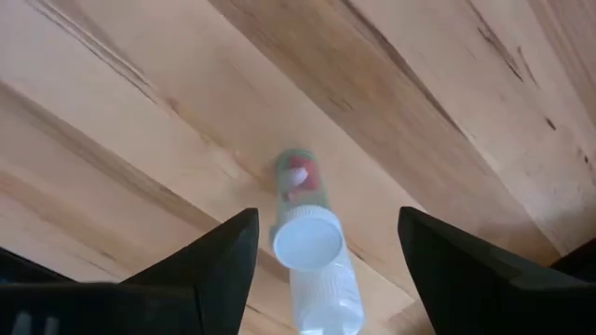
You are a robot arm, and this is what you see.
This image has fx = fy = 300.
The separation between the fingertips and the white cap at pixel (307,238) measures 0.012 m.
